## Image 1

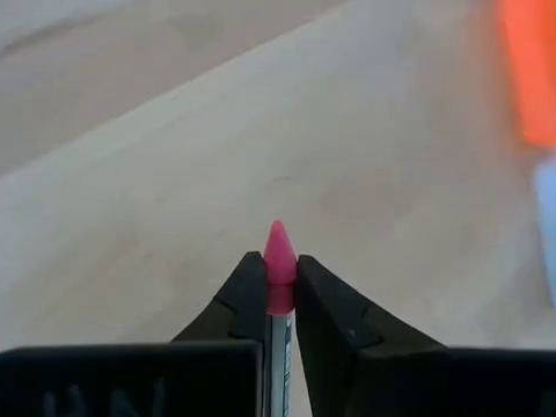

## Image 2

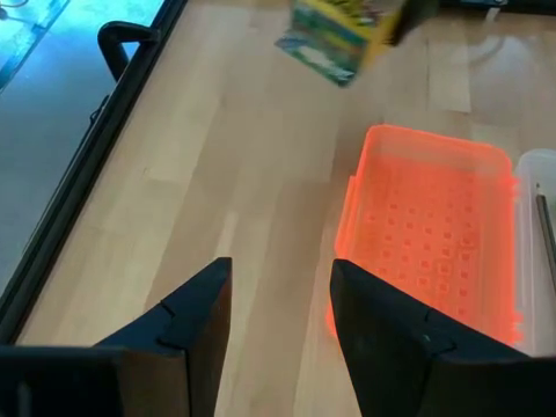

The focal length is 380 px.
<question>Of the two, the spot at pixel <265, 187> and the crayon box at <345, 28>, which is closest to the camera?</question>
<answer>the crayon box at <345, 28></answer>
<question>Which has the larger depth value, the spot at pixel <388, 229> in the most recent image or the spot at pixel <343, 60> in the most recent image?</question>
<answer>the spot at pixel <388, 229> in the most recent image</answer>
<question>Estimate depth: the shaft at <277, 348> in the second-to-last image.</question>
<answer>9.8 centimeters</answer>
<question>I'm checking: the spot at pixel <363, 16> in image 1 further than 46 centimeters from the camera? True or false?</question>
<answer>false</answer>
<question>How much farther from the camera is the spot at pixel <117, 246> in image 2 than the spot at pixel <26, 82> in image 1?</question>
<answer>18.2 centimeters</answer>
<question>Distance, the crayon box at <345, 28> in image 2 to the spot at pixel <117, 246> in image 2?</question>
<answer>27.2 centimeters</answer>
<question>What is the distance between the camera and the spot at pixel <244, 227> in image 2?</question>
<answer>36.1 centimeters</answer>
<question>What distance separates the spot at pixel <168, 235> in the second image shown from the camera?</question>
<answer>35.6 centimeters</answer>
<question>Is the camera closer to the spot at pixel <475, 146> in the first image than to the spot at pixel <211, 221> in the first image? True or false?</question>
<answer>false</answer>
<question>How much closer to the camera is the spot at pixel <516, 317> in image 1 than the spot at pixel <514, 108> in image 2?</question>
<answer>13.7 centimeters</answer>
